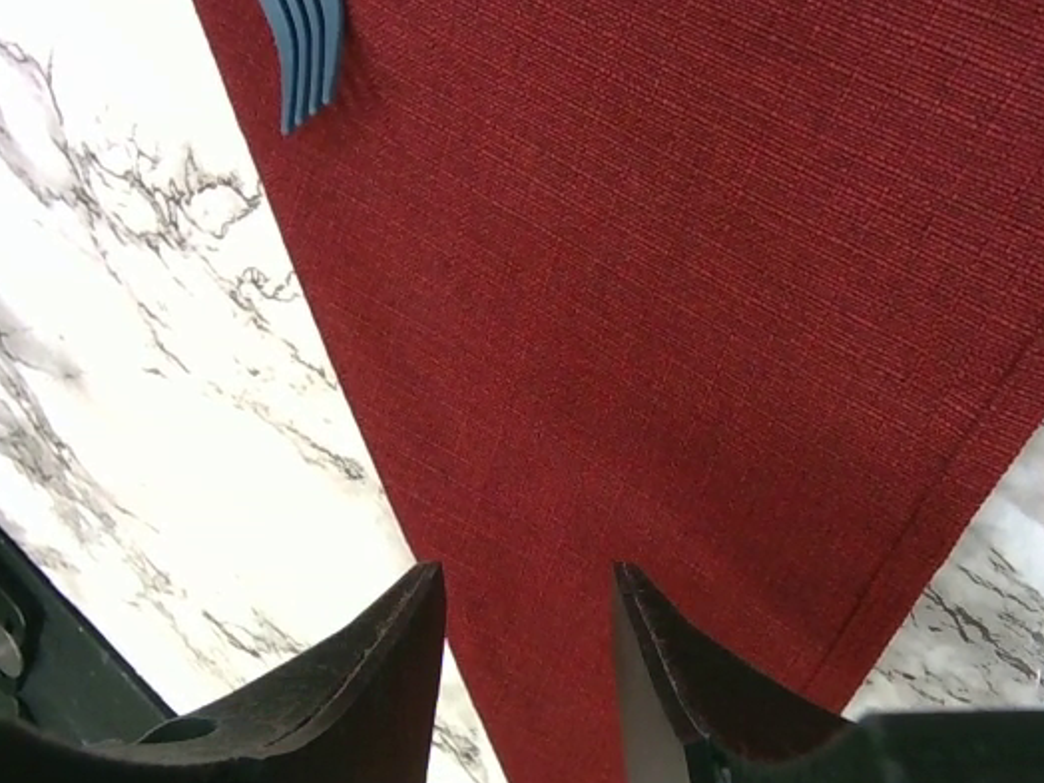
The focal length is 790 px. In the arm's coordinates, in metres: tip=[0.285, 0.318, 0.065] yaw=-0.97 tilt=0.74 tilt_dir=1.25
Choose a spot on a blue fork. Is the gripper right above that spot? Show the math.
Blue fork: at (305, 76)
Where the gripper would land: (628, 507)
Offset right in the picture ≈ -0.081 m
Offset up in the picture ≈ 0.101 m
Picture right, in the arm's axes = (cos(yaw), sin(yaw)) = (cos(-0.97), sin(-0.97)) = (0.565, -0.825)
Picture up, in the arm's axes = (-sin(yaw), cos(yaw)) = (0.825, 0.565)
Move = offset right × picture right + offset up × picture up = -0.081 × (0.565, -0.825) + 0.101 × (0.825, 0.565) = (0.038, 0.124) m
Goal = tip + move = (0.285, 0.318) + (0.038, 0.124) = (0.323, 0.442) m
Distance to move = √(0.038² + 0.124²) = 0.130 m
Lined up (within 0.02 m)? 0.130 ≥ 0.02, so no
